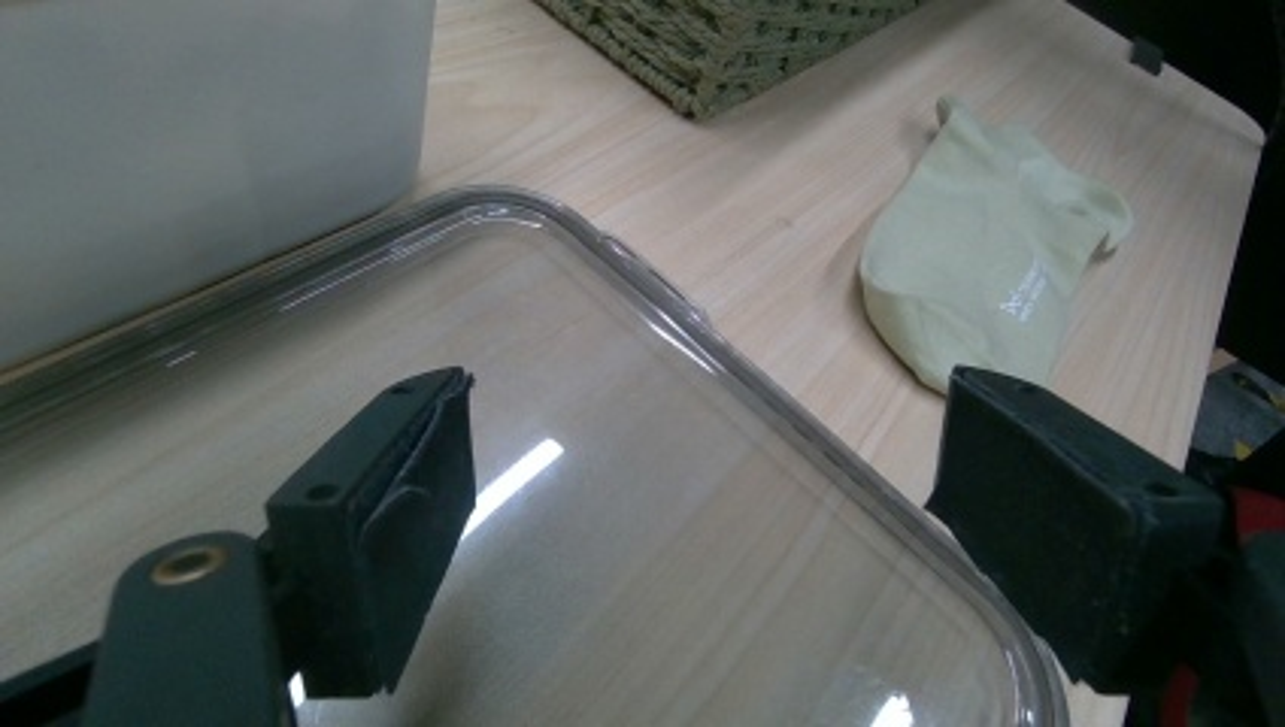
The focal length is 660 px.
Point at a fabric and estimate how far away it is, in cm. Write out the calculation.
Position in the image: (998, 222)
Edge pixels: (887, 210), (1068, 308)
Size in pixels = sqrt((1068 - 887)^2 + (308 - 210)^2) = 206 px
True size ≈ 7.8 cm
Distance from the camera = focal length * true size / size in pixels = 660 * 7.8 / 206 = 25.0 cm
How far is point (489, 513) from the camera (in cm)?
14.1
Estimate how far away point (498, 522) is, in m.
0.140
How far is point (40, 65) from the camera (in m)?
0.093
